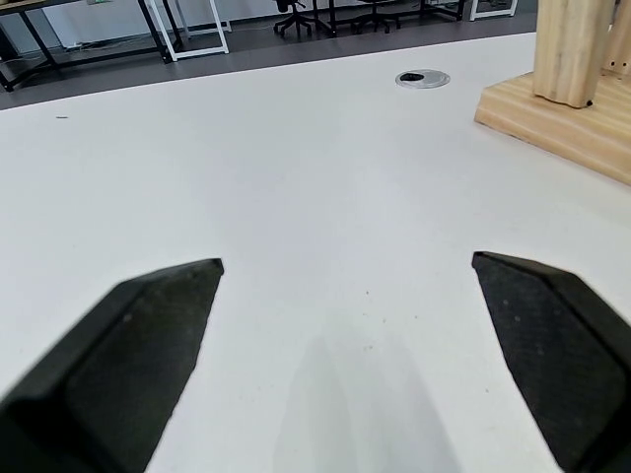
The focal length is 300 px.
Operator: Can you tell how far pixel 88,204 is from the camera?
Robot: About 0.235 metres
Operator: Can you tell how far pixel 448,189 is from the camera?
Robot: About 0.218 metres
Operator: Can you tell how far pixel 581,258 is from the camera?
Robot: About 0.165 metres
Operator: Can you tell how far pixel 358,424 is from the camera?
Robot: About 0.114 metres
